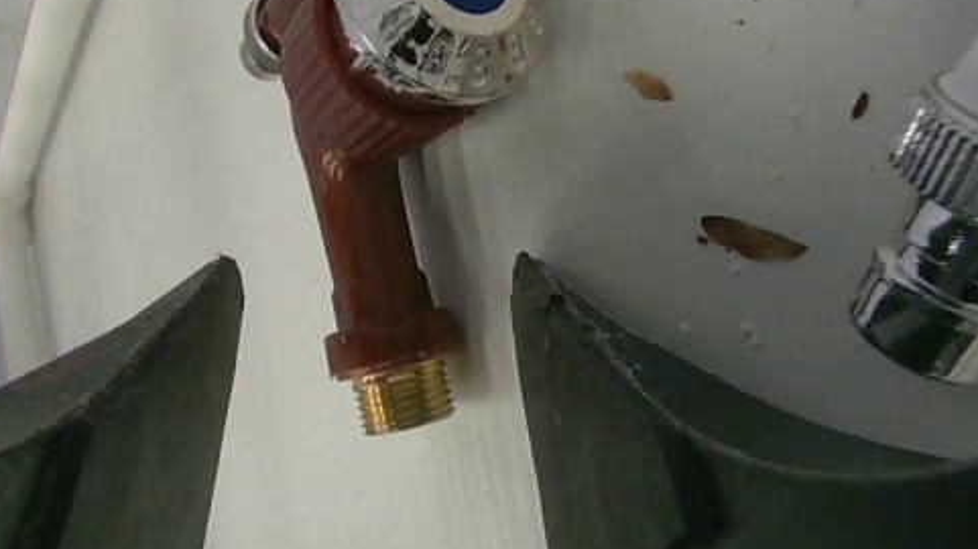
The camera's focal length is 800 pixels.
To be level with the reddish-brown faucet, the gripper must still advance 0.6in.
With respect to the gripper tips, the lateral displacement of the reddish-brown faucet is 0.3in to the right.
